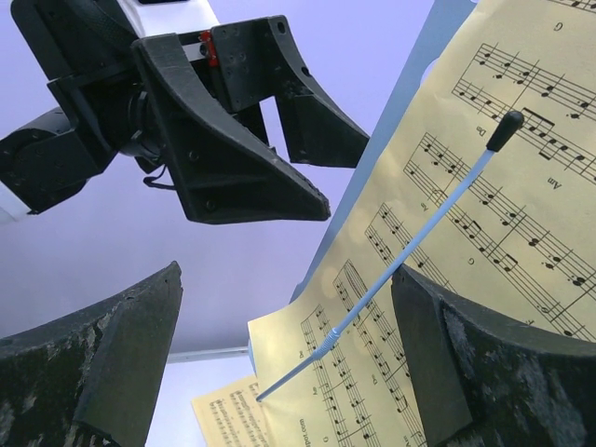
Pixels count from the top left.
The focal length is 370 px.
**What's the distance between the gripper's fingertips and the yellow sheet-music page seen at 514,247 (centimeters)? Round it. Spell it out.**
Nine centimetres.

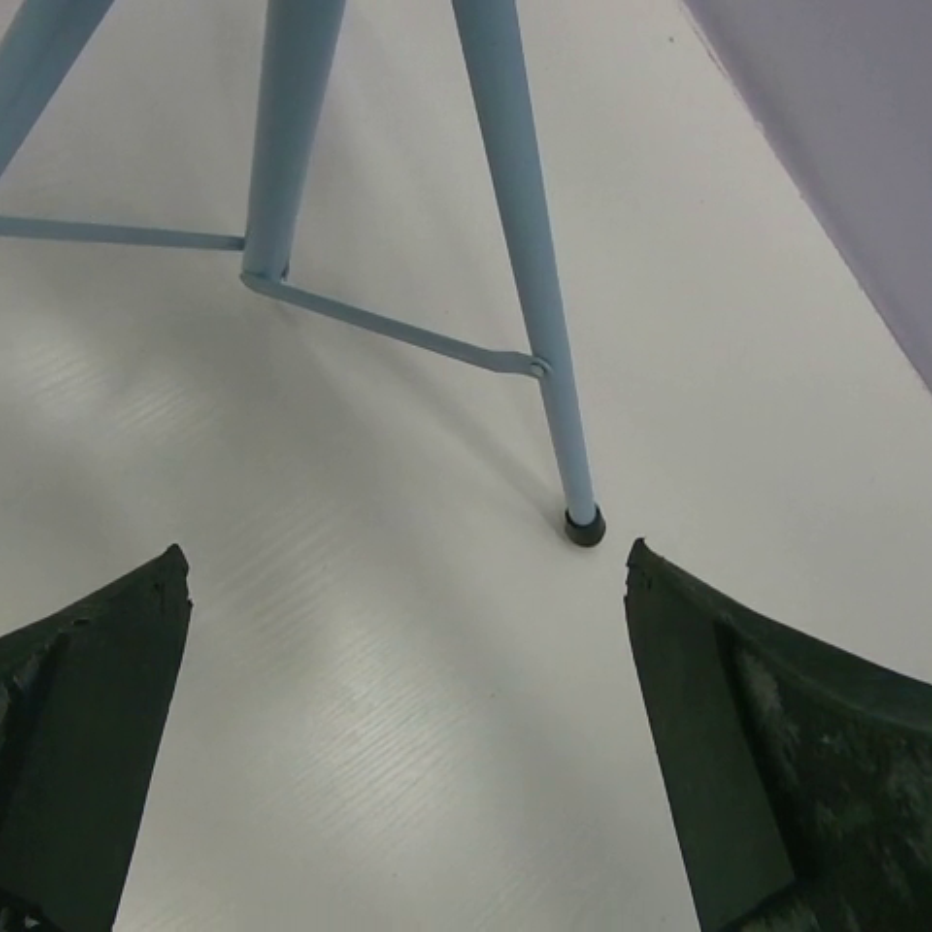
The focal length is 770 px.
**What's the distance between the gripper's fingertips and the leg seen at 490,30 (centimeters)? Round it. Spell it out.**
Eleven centimetres.

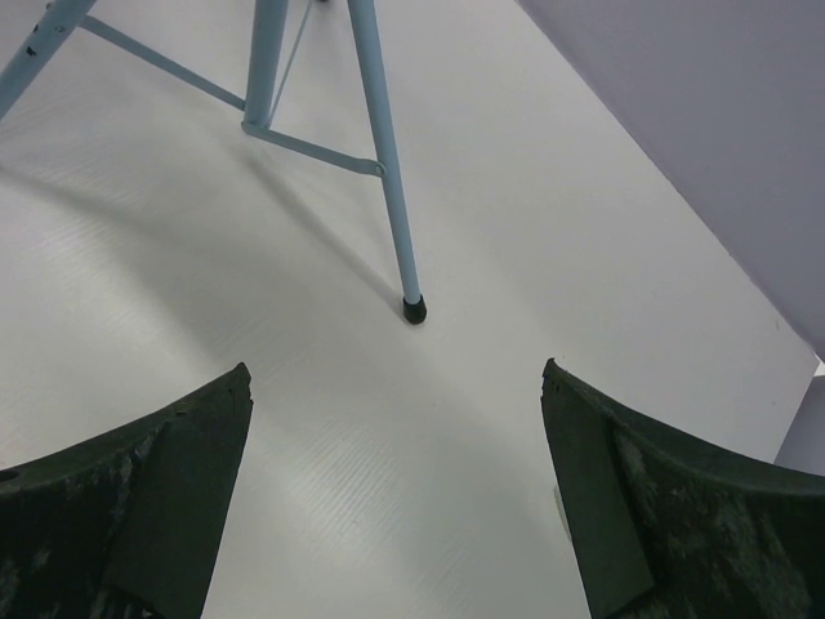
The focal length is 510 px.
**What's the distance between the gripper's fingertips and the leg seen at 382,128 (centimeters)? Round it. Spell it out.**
Twenty centimetres.

